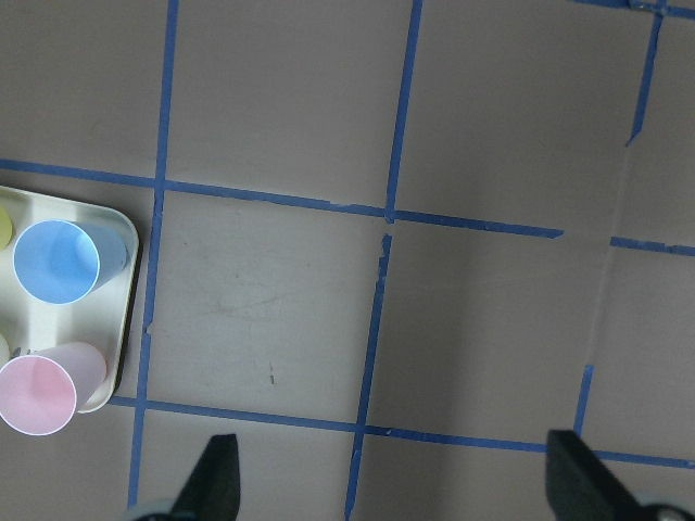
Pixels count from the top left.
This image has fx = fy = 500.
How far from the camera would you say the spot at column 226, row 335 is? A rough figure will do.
The depth is 54 centimetres.
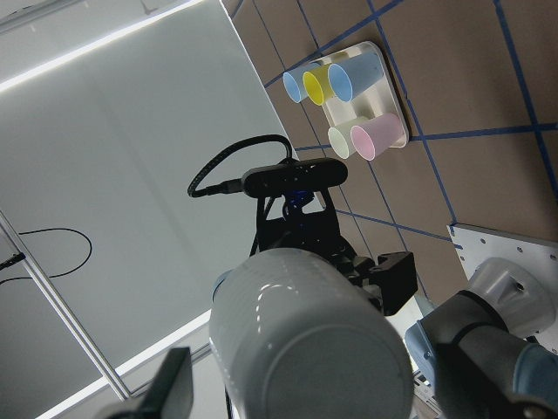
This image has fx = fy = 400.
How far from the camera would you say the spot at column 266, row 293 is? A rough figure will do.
The depth is 18 centimetres.
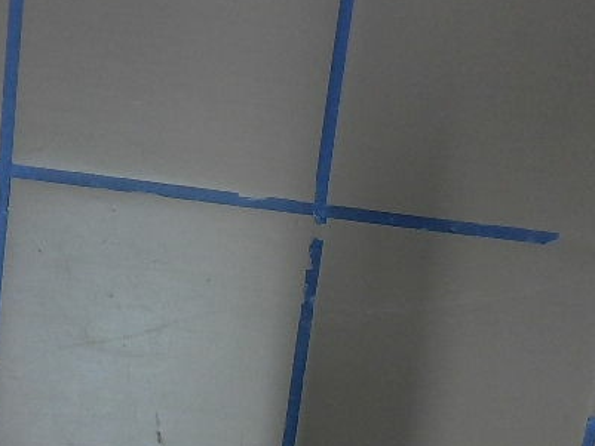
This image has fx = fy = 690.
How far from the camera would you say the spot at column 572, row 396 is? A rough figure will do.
The depth is 55 centimetres.
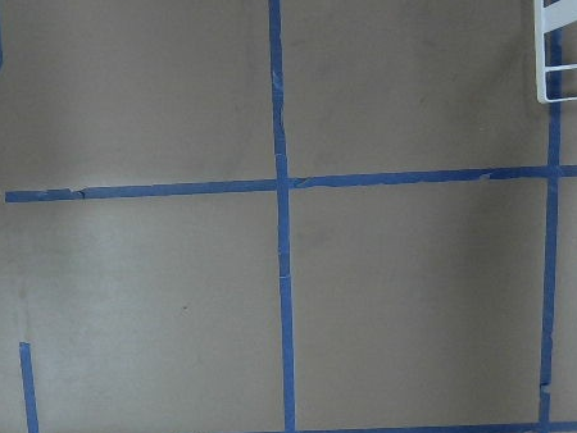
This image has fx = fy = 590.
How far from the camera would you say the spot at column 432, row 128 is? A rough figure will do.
The depth is 53 centimetres.
